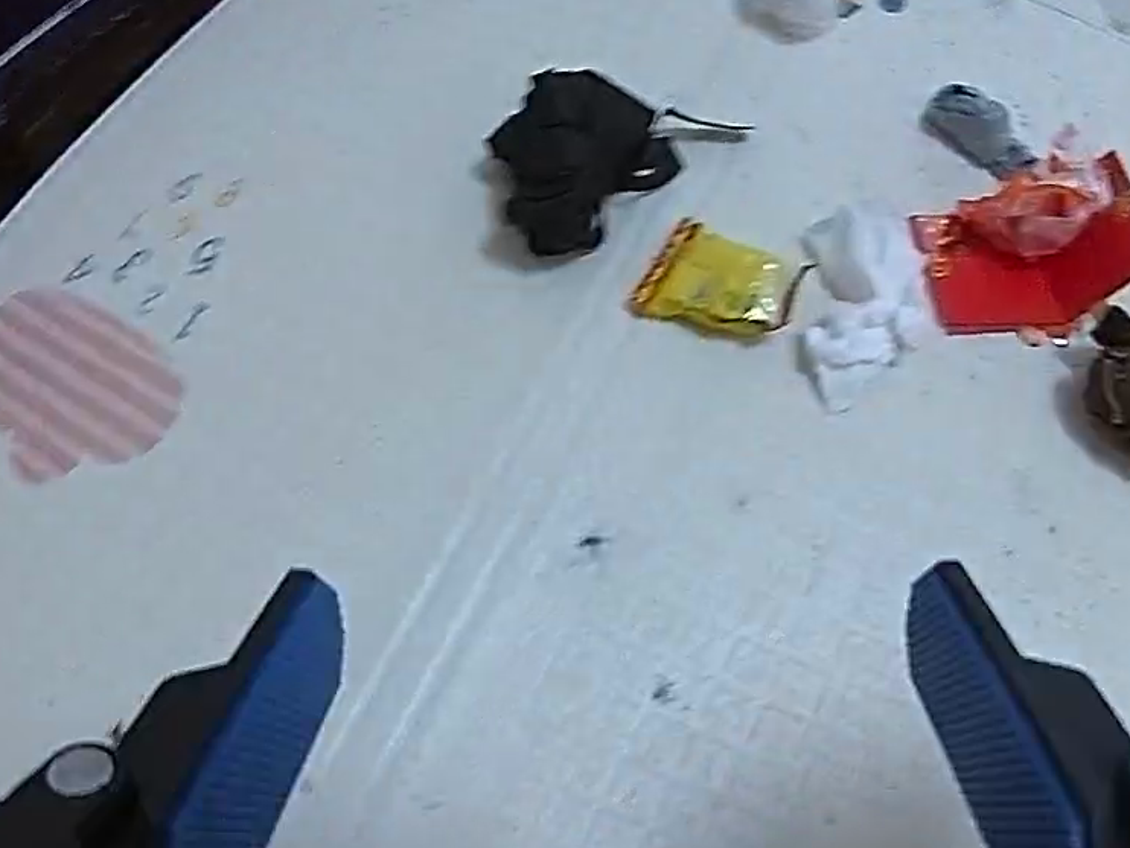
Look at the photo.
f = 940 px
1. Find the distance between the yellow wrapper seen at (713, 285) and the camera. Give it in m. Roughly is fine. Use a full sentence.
The yellow wrapper seen at (713, 285) lies at roughly 0.49 metres from the camera.
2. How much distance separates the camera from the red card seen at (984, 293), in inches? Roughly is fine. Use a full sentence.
In this image, the depth of the red card seen at (984, 293) is roughly 21 inches.
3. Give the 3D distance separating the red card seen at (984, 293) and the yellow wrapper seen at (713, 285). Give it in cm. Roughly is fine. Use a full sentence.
In the real scene, the red card seen at (984, 293) and the yellow wrapper seen at (713, 285) are separated by 17 centimetres, point to point.
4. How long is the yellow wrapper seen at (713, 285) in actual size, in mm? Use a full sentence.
The real-world length of the yellow wrapper seen at (713, 285) comes to approximately 76 millimetres.
